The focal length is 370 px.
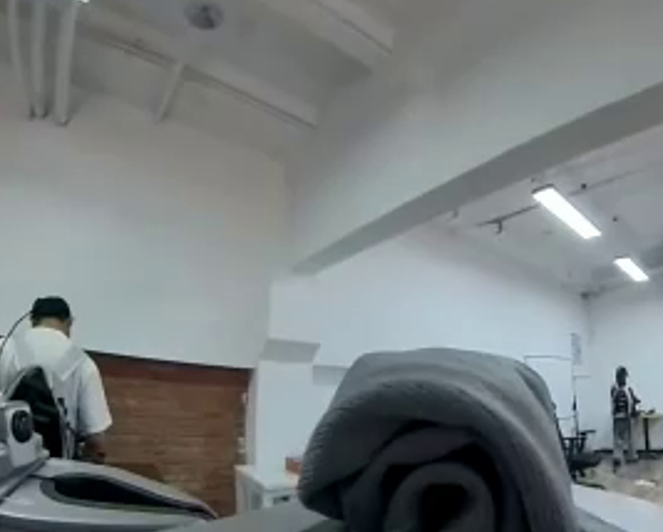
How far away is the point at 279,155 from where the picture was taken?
3460 millimetres

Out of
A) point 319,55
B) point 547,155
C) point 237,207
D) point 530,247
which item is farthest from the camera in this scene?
point 530,247

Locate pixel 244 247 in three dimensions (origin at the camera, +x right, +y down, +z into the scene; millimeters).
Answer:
(-700, -150, 3160)

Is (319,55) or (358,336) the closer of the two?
(319,55)

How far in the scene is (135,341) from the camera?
2.588 metres

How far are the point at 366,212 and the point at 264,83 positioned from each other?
58.75 inches

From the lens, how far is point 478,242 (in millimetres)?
4829

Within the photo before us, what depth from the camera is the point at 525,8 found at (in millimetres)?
1500

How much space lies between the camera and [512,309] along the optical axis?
4.946m

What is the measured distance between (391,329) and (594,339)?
4554mm

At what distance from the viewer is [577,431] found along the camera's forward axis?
15.820ft

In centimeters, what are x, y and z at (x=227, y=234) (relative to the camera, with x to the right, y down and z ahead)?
(-82.8, -24.5, 311.0)

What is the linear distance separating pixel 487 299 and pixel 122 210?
13.541 feet

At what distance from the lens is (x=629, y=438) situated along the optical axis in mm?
4467

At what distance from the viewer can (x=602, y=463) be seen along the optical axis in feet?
14.694

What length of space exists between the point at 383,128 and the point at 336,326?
182.7 centimetres

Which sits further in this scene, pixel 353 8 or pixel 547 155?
pixel 353 8

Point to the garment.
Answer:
(440, 468)
